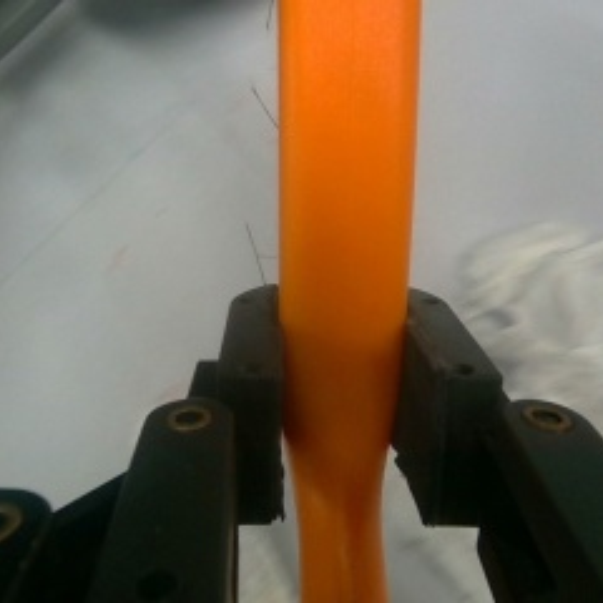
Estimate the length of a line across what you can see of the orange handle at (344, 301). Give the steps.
Real size ≈ 2.0 cm
Edge pixels: (282, 301), (405, 301)
Size in pixels = 405 - 282 = 123 px
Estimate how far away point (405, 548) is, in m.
0.20
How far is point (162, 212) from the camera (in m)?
0.27
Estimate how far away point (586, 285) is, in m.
0.20
